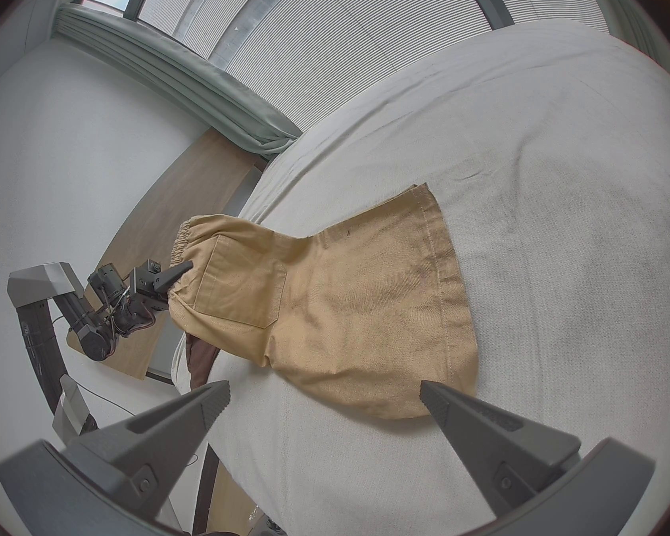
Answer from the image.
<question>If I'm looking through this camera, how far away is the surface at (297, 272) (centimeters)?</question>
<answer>Roughly 35 cm.</answer>
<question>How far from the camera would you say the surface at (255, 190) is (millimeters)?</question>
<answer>Roughly 1108 mm.</answer>
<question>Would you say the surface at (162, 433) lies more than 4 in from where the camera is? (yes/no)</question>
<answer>No.</answer>
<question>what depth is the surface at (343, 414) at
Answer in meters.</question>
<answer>Roughly 0.18 m.</answer>
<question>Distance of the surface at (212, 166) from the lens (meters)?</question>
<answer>Roughly 1.04 m.</answer>
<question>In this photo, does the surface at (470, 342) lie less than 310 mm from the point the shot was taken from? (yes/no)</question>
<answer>Yes.</answer>
